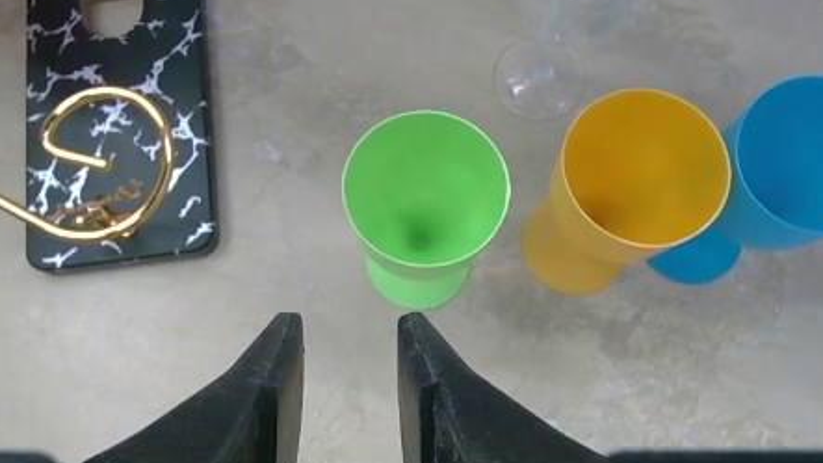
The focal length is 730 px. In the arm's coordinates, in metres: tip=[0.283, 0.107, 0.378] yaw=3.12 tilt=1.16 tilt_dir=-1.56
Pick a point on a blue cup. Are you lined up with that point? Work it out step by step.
Blue cup: at (818, 153)
Where the gripper would land if it went straight down: (389, 413)
Offset right in the picture ≈ 0.242 m
Offset up in the picture ≈ 0.132 m
Picture right, in the arm's axes = (cos(yaw), sin(yaw)) = (cos(3.12), sin(3.12)) = (-1.000, 0.022)
Picture up, in the arm's axes = (-sin(yaw), cos(yaw)) = (-0.022, -1.000)
Move = offset right × picture right + offset up × picture up = 0.242 × (-1.000, 0.022) + 0.132 × (-0.022, -1.000) = (-0.245, -0.127) m
Goal = tip + move = (0.283, 0.107) + (-0.245, -0.127) = (0.038, -0.020) m
Length of the move = √((-0.245)² + (-0.127)²) = 0.276 m
Lined up (within 0.02 m)? 0.276 ≥ 0.02, so no
